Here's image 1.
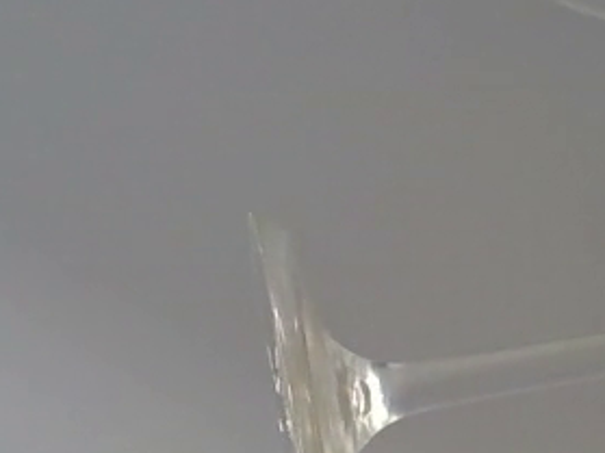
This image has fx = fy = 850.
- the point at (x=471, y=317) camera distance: 44 centimeters
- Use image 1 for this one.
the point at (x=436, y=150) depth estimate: 48 centimeters
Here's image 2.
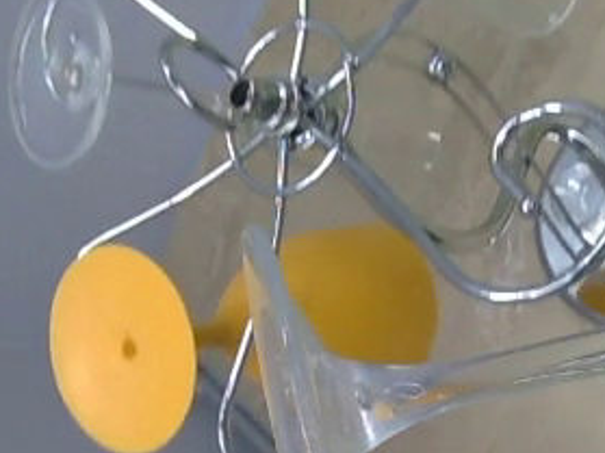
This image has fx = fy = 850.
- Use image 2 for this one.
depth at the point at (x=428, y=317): 40 centimeters
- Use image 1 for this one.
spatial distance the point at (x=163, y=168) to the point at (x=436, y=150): 15 centimeters
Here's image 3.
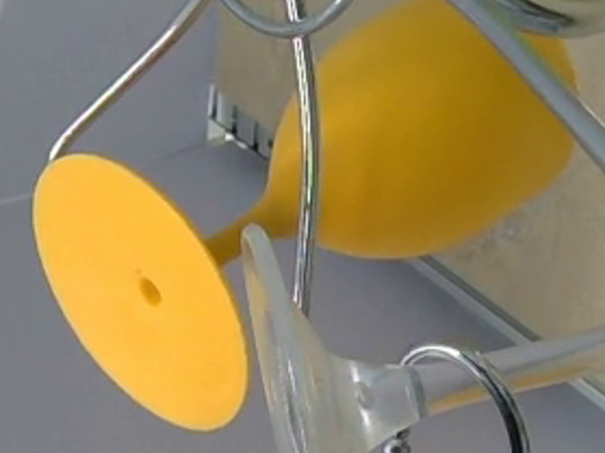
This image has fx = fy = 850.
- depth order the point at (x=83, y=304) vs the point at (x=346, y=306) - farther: the point at (x=346, y=306)
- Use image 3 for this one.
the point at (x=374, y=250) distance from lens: 26 centimeters
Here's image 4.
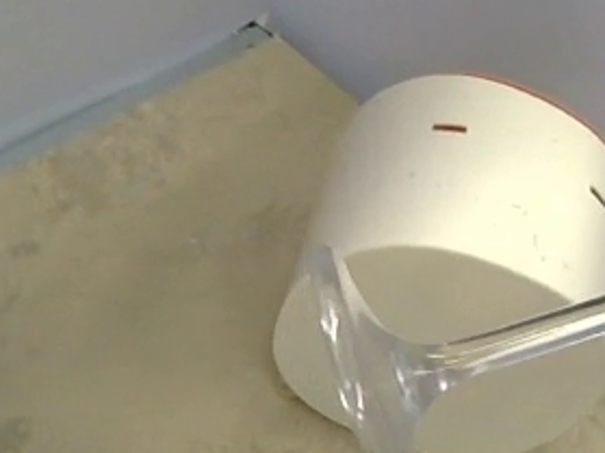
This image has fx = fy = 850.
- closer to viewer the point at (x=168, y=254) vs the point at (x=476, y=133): the point at (x=476, y=133)
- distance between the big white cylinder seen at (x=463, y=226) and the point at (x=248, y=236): 30 centimeters
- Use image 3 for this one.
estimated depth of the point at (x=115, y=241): 21 centimeters
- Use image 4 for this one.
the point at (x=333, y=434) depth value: 67 centimeters
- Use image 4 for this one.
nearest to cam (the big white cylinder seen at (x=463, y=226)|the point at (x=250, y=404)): the big white cylinder seen at (x=463, y=226)
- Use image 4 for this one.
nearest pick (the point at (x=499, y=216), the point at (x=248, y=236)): the point at (x=499, y=216)
